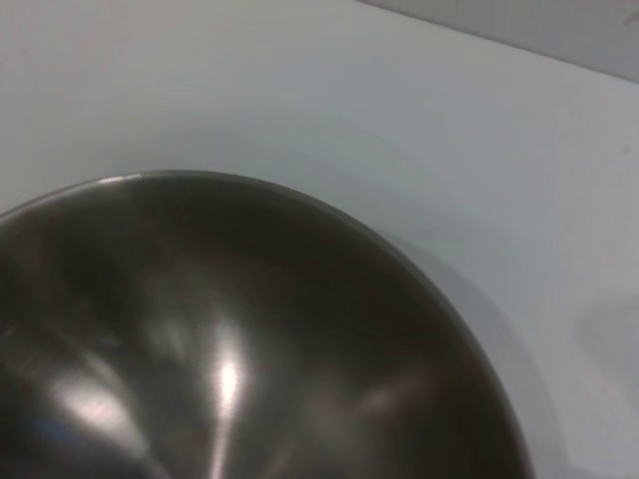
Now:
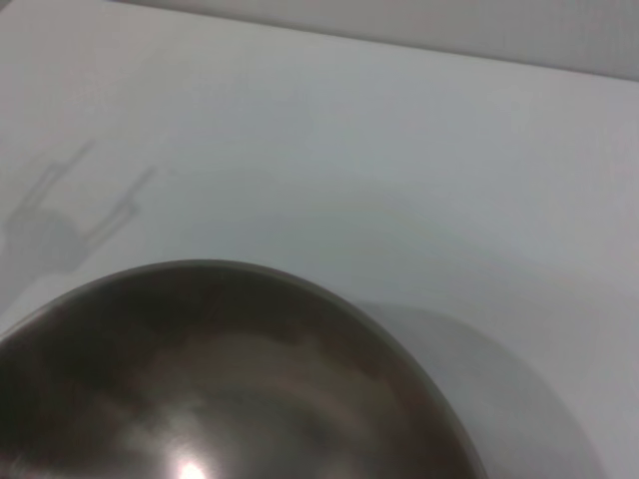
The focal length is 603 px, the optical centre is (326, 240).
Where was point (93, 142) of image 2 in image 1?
out of view
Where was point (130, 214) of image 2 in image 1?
out of view
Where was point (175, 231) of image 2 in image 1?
out of view
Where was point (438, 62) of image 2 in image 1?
out of view
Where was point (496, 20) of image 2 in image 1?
out of view
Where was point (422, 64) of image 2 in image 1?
out of view
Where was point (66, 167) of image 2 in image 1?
out of view
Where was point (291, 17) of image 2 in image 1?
out of view
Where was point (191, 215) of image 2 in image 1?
out of view
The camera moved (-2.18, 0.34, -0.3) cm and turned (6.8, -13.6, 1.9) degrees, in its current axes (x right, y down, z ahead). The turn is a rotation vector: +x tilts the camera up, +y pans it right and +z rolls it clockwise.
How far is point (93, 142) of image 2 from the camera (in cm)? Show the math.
Match in image 1: out of view, so can't triangulate
Estimated depth ~ 41.7 cm
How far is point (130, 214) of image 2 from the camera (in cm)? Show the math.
Match in image 1: out of view, so can't triangulate
Estimated depth ~ 37.2 cm
